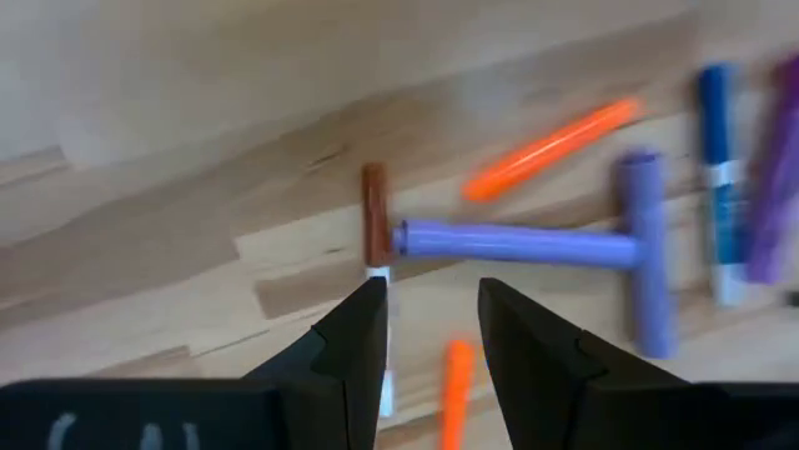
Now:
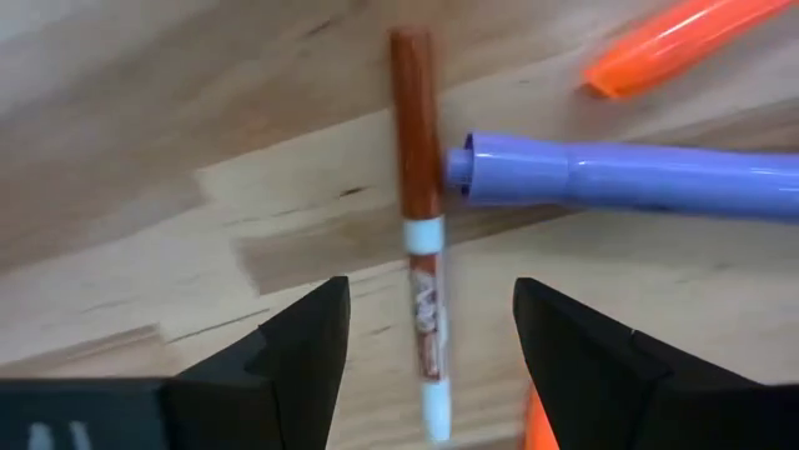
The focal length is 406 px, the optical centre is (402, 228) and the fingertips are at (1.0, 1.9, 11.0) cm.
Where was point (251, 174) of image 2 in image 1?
[271, 240]
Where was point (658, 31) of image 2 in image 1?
[502, 168]
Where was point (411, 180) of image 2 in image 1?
[371, 245]
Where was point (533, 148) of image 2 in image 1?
[440, 227]
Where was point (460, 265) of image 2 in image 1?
[397, 295]
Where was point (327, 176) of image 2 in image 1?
[318, 242]
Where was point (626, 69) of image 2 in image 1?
[484, 187]
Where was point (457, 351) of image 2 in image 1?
[398, 351]
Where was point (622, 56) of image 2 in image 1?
[482, 181]
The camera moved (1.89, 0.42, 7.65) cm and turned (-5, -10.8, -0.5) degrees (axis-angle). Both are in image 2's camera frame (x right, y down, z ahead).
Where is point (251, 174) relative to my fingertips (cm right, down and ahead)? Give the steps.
Same point in image 1: (271, 240)
Lens distortion: small
Corrected for the turn = (271, 240) rotated by (5, 10.8, 0.5) degrees = (352, 204)
Shift in x = 352 - 251 = 101 px
Pixels from centre = 352 - 402 = -50 px
Depth = (focal length · move right - pixels from centre · move ahead) / shift = (406 · 1.89 - (-50) · 7.65) / 101 = (767.34 - (-382.5)) / 101 = 1149.84 / 101 = 11.4 cm
Right of the camera = (x - centre x) · depth / focal length = (251 - 402) · 11.4 / 406 = -4.2 cm
Down from the camera = (y - centre y) · depth / focal length = (174 - 228) · 11.4 / 406 = -1.5 cm
From the fingertips = (right, down, depth) - fingertips = (-4.2, -1.5, 11.4) - (1.0, 1.9, 11.0) = (-5.2, -3.4, 0.4) cm
If I closed now, would that point be between the fingertips? no
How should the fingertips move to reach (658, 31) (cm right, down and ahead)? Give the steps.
Same point in image 1: (502, 168)
Lens distortion: small
Corrected for the turn = (502, 168) rotated by (5, 10.8, 0.5) degrees = (592, 127)
Shift in y = 127 - 31 = 96 px
Pixels from centre = 127 - 228 = -101 px
Depth = (focal length · move down - pixels from centre · move ahead) / shift = (406 · 0.42 - (-101) · 7.65) / 96 = (170.52 - (-772.65)) / 96 = 943.17 / 96 = 9.8 cm
Right of the camera = (x - centre x) · depth / focal length = (658 - 402) · 9.8 / 406 = 6.2 cm
Down from the camera = (y - centre y) · depth / focal length = (31 - 228) · 9.8 / 406 = -4.8 cm
From the fingertips = (right, down, depth) - fingertips = (6.2, -4.8, 9.8) - (1.0, 1.9, 11.0) = (5.2, -6.7, -1.2) cm
If I closed now, would that point be between the fingertips? no
